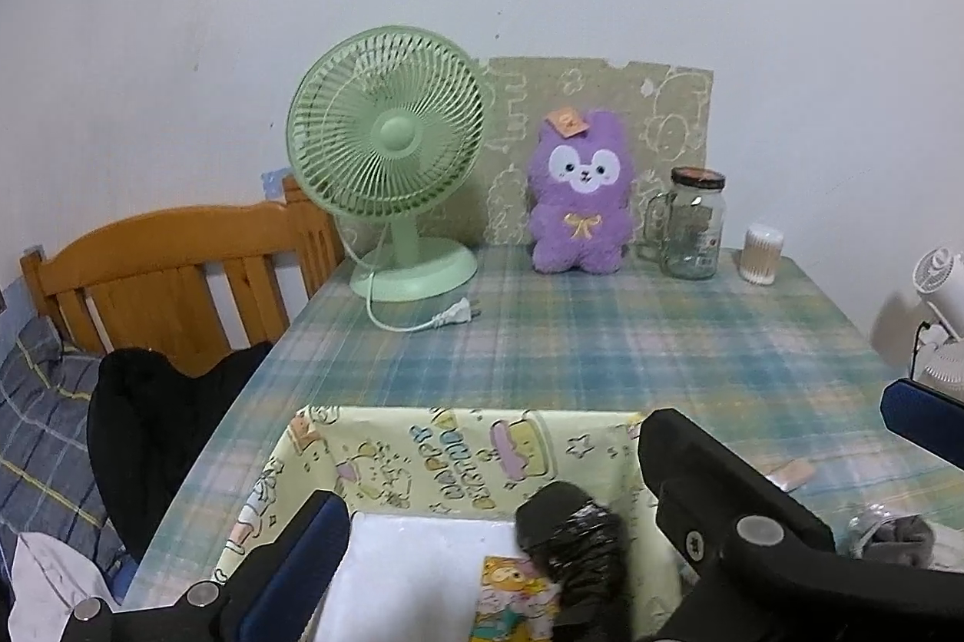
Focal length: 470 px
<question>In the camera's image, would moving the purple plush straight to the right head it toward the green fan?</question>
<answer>No</answer>
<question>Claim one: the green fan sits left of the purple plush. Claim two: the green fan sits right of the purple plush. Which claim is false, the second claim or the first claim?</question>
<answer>The second claim</answer>
